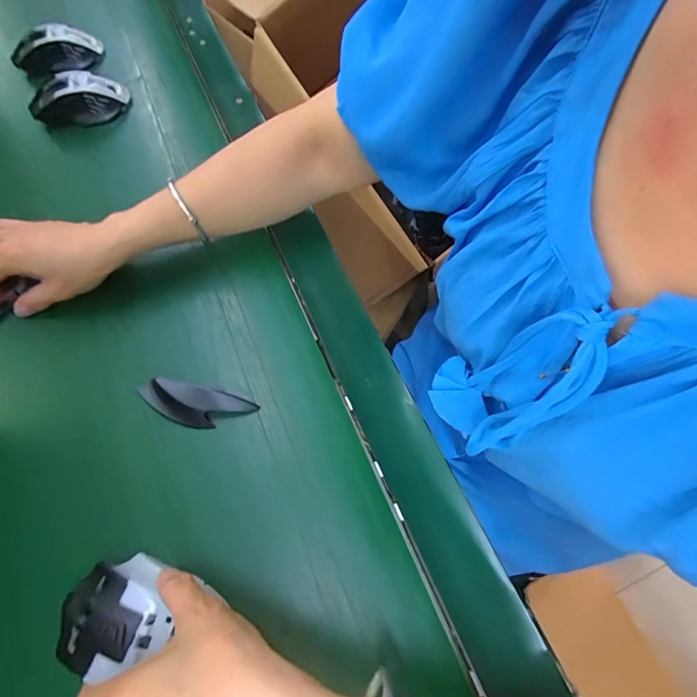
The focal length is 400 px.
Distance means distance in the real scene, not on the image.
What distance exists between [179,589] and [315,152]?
34.1 cm

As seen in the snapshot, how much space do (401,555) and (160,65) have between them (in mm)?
682

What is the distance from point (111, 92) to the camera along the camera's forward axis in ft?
1.63

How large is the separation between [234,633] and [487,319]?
0.22 meters

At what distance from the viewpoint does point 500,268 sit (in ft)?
0.73

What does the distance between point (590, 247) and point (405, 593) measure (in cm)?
25.9

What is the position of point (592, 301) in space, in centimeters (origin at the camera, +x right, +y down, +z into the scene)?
(10.6, -2.1, 17.2)

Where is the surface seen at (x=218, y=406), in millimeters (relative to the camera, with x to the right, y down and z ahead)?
(-107, 48, 325)

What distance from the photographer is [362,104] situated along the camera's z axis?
0.854ft

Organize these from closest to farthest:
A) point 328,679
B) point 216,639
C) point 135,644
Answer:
point 216,639 → point 135,644 → point 328,679

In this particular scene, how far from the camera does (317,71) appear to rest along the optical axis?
60.5cm

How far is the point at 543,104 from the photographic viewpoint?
182 mm

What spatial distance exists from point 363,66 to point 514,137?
0.12m

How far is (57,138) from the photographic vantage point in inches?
20.45

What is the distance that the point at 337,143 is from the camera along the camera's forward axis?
33.9cm

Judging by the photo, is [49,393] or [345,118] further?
[49,393]

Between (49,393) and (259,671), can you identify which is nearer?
(259,671)

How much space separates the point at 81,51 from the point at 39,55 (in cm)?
5.3

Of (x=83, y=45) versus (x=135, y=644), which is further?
(x=83, y=45)

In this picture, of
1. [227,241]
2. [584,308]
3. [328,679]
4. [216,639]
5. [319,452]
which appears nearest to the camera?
[584,308]

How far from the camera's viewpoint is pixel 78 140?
52.4 cm

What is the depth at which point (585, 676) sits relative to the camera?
58.3 centimetres

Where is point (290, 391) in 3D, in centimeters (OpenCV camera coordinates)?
(-5.2, 3.9, 35.8)
